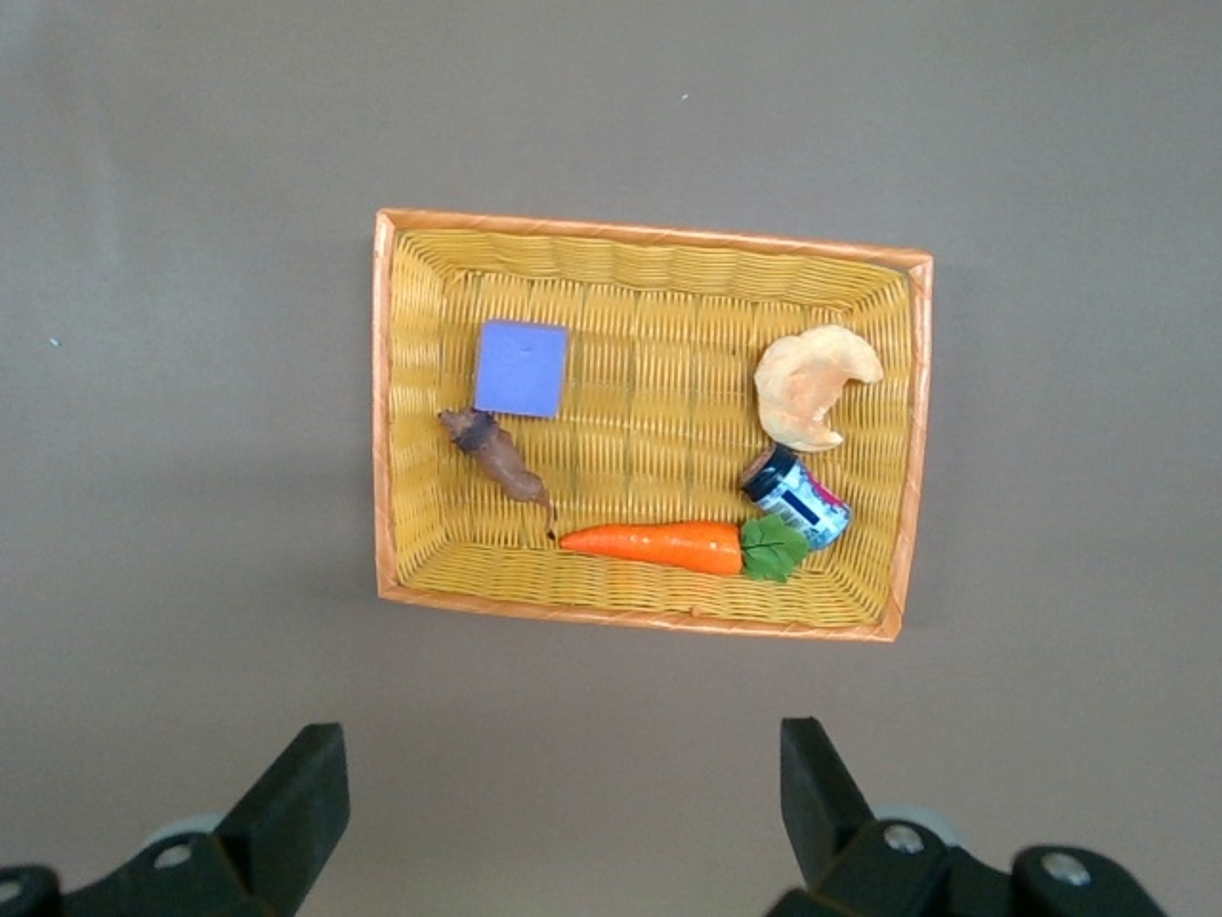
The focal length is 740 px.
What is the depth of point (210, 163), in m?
0.572
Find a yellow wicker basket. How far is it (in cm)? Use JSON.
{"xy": [673, 314], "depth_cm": 57.5}
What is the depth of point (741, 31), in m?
0.553
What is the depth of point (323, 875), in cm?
64.1
